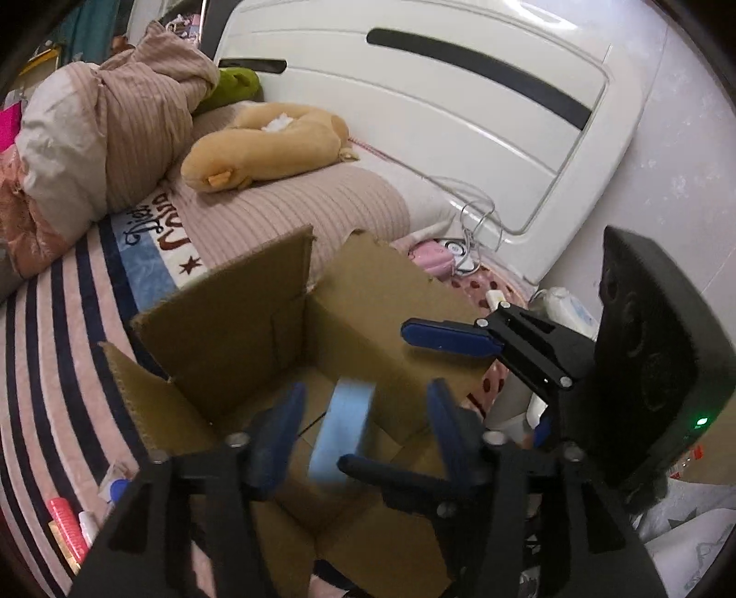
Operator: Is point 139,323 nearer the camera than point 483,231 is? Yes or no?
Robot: yes
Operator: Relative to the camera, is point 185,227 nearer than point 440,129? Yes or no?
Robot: yes
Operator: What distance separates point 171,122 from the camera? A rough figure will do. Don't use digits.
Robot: thirty-three centimetres
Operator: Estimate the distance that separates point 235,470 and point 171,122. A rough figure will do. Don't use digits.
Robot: fifty-seven centimetres
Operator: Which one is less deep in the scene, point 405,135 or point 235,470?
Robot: point 235,470
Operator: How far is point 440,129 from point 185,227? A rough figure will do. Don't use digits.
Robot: fifty-three centimetres
